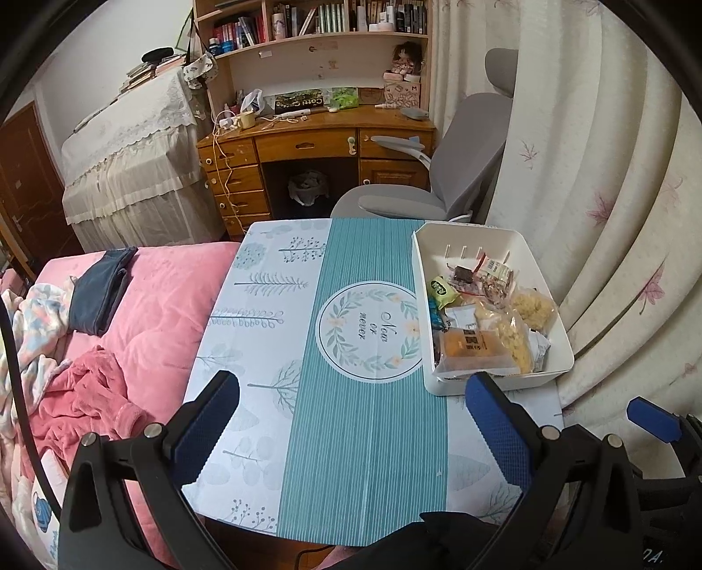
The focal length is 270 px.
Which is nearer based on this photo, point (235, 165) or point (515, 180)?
point (515, 180)

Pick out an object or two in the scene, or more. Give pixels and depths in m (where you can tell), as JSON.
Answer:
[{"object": "orange cake pack", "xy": [474, 347], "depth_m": 0.304}, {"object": "green candy", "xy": [441, 287], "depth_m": 0.435}, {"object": "small table", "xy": [351, 417], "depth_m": 0.366}, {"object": "pink bed", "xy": [145, 316], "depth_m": 0.651}, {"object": "cream curtain", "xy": [592, 176]}, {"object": "white bin", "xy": [474, 235], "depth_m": 0.500}]

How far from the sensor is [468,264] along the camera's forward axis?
1.762 ft

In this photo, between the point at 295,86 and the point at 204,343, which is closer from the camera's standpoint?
the point at 204,343

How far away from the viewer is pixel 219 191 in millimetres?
1282

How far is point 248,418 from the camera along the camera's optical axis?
36.5 centimetres

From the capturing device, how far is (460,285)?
0.483m

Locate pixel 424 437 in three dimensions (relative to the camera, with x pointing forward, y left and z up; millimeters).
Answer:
(341, -108, -200)

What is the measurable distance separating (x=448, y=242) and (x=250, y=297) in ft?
1.355

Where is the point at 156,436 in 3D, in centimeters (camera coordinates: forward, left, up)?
(6.1, 6.1, -4.4)

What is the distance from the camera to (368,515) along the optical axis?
275 millimetres

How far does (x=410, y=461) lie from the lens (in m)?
0.321

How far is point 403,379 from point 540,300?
261mm

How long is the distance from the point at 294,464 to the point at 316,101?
152.8 cm

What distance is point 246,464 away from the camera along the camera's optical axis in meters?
0.319

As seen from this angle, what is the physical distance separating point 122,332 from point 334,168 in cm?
150.8

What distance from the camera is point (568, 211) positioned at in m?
0.333

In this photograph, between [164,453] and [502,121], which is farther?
[502,121]
